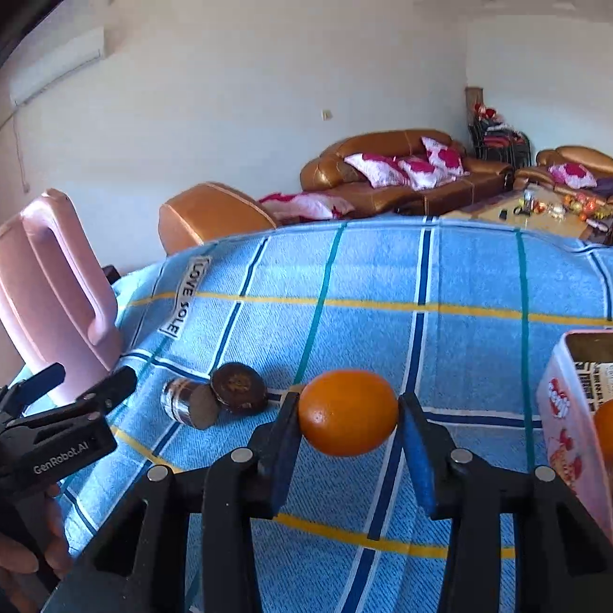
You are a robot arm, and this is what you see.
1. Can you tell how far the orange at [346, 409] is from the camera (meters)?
It's roughly 0.102 meters from the lens.
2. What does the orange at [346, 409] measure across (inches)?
Approximately 1.5 inches.
